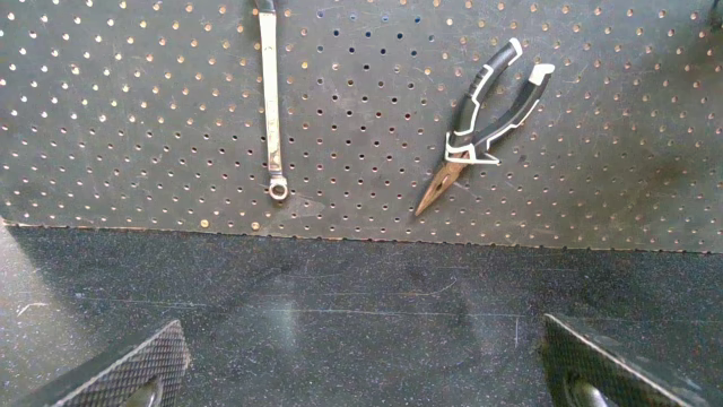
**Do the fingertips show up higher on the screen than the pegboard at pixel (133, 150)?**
No.

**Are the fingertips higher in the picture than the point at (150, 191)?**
No.

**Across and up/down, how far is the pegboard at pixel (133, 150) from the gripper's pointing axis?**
You'd move 8.8in to the left and 1.3in down.

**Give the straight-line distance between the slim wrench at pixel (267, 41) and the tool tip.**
Estimated at 10.3in.

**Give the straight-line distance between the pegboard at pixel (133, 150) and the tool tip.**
Estimated at 13.2in.

